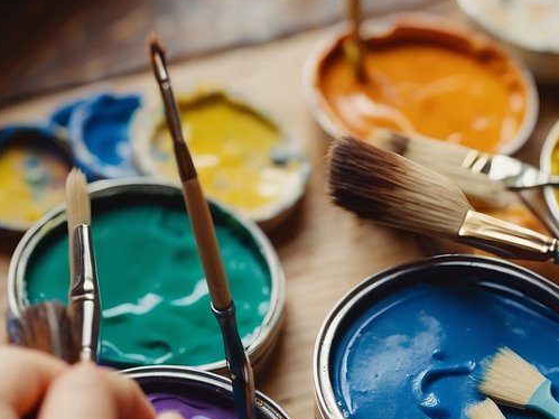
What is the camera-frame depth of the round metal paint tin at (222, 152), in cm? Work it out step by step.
Edge pixels: (138, 110), (306, 187)
Real size parallel to the image plane ≈ 5.9 cm
Size in pixels = sqrt((306 - 138)^2 + (187 - 110)^2) = 185 px
Focal length ≈ 1710 px
Distance = focal length * real size / size in pixels = 1710 * 5.9 / 185 = 54.5 cm
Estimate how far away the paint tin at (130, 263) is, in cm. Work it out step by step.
Edge pixels: (8, 275), (284, 275)
Real size parallel to the image plane ≈ 8.2 cm
Size in pixels = 284 - 8 = 276 px
Distance = focal length * real size / size in pixels = 1710 * 8.2 / 276 = 50.8 cm
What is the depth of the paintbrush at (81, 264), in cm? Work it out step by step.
Edge pixels: (81, 170), (85, 361)
Real size parallel to the image plane ≈ 5.1 cm
Size in pixels = sqrt((85 - 81)^2 + (361 - 170)^2) = 191 px
Distance = focal length * real size / size in pixels = 1710 * 5.1 / 191 = 45.7 cm
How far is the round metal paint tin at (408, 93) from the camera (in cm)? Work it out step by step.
Edge pixels: (306, 72), (538, 91)
Real size parallel to the image plane ≈ 7.8 cm
Size in pixels = sqrt((538 - 306)^2 + (91 - 72)^2) = 233 px
Distance = focal length * real size / size in pixels = 1710 * 7.8 / 233 = 57.2 cm
